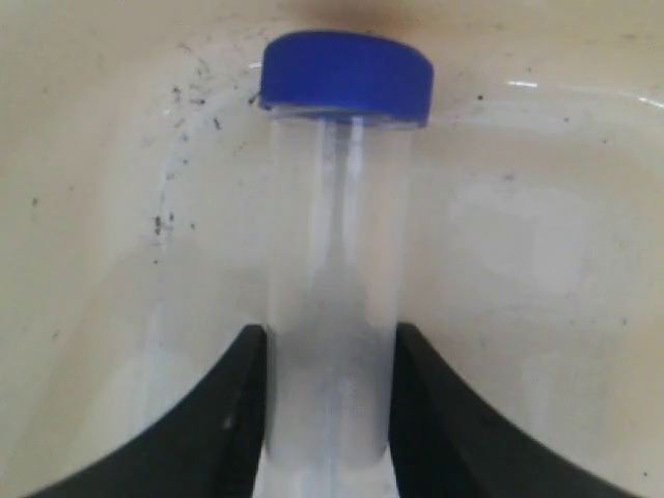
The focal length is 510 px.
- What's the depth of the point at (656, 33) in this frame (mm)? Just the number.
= 93
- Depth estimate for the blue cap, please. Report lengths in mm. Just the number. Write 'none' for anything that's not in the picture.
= 81
